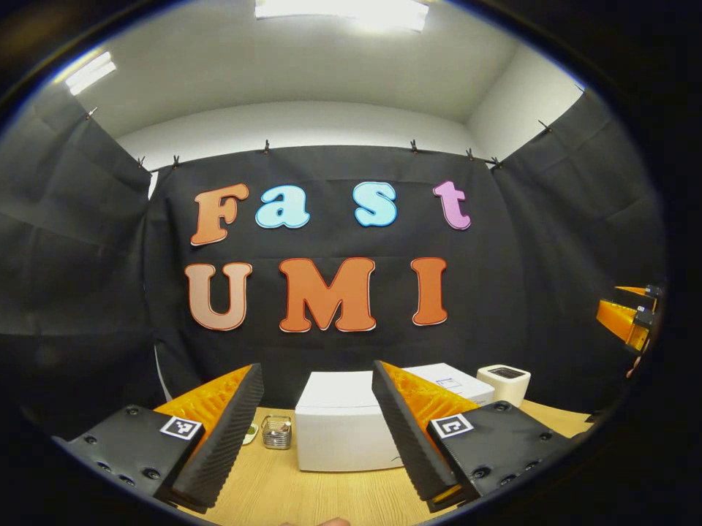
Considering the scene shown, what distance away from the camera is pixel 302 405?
0.378 m

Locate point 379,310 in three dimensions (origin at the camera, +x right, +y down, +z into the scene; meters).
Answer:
(0.115, 0.205, 0.884)

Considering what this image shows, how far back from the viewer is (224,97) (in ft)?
6.140

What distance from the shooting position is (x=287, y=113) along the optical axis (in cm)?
203.2

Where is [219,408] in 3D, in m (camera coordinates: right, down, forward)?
(-0.059, 0.080, 0.078)

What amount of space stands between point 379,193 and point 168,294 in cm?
110.6

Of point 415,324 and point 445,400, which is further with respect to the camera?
point 415,324

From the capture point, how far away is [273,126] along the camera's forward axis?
1.990 metres

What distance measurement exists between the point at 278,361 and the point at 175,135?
10.132 feet

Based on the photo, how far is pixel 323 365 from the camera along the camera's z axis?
0.829 metres

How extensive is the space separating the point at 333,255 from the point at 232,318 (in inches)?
19.82

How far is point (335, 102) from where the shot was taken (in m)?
2.105

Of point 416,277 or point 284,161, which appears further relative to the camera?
point 284,161

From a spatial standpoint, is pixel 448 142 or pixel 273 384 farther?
pixel 448 142

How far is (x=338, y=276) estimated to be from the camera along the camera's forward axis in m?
0.902

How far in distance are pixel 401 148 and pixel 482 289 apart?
0.964 m

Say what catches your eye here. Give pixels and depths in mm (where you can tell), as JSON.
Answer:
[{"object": "white microwave", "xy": [336, 431], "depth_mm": 338}, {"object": "small wire basket", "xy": [276, 432]}]

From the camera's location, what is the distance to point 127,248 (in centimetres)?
67.7
